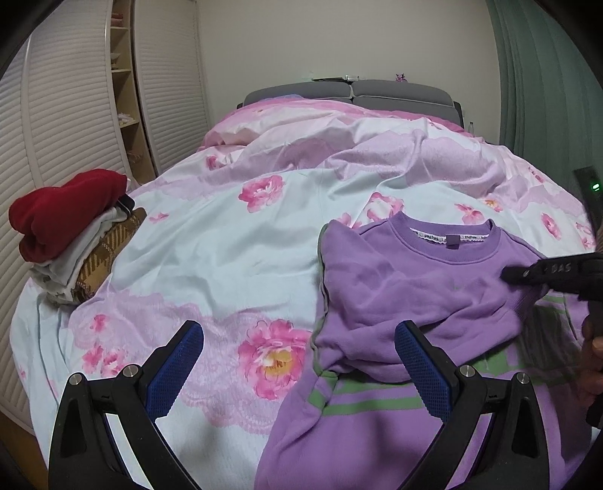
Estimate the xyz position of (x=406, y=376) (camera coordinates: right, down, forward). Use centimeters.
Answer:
(8.3, 9.2, 14.7)

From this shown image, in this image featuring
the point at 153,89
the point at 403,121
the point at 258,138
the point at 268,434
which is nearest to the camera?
the point at 268,434

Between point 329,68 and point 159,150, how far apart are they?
1546mm

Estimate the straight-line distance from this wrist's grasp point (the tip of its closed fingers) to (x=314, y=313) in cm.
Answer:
10.4

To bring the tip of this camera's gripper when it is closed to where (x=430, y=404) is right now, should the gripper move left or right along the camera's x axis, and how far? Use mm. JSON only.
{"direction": "right", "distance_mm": 51}

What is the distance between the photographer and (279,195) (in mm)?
320

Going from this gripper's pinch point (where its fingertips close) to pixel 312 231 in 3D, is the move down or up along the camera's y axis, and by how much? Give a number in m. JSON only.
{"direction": "up", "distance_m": 0.068}

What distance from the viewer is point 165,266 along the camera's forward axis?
0.964 feet

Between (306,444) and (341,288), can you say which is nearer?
(306,444)

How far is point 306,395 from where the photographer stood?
144 millimetres

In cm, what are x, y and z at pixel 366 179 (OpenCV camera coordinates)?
(11.0, -12.3, 34.5)

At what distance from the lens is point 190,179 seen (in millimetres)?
548

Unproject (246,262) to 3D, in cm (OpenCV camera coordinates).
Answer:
(-6.2, 0.7, 27.5)

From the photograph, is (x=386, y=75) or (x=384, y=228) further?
(x=386, y=75)

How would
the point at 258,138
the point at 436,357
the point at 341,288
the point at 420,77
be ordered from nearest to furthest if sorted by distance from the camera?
1. the point at 436,357
2. the point at 341,288
3. the point at 258,138
4. the point at 420,77

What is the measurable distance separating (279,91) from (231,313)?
6.116ft

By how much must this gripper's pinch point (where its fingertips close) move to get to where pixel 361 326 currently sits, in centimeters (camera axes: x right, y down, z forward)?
(5.3, 2.2, 4.9)

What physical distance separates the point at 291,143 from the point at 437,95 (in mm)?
1808

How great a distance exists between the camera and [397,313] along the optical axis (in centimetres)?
17.9

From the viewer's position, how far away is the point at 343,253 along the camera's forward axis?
22.5 centimetres

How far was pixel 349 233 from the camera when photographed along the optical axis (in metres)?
0.24

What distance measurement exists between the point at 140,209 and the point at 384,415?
538 mm

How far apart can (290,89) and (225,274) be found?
180.2 cm

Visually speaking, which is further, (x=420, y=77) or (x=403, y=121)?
(x=420, y=77)

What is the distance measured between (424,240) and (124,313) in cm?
40.0

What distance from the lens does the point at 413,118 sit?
1030 millimetres

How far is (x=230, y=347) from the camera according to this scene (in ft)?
0.68
